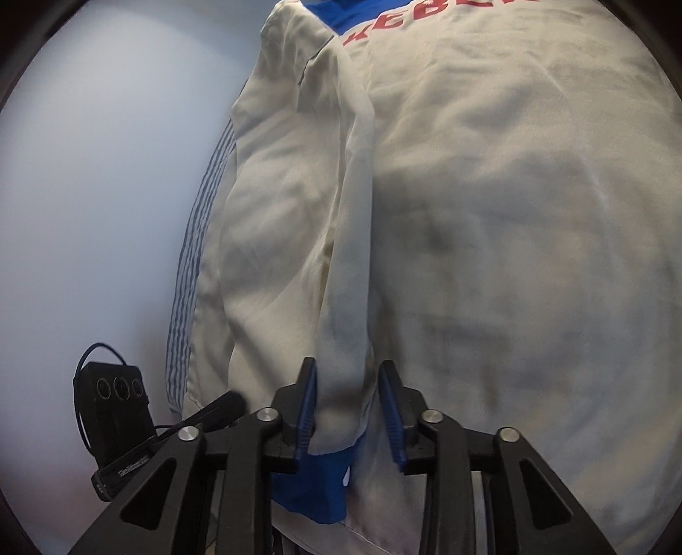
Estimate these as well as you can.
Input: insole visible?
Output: no
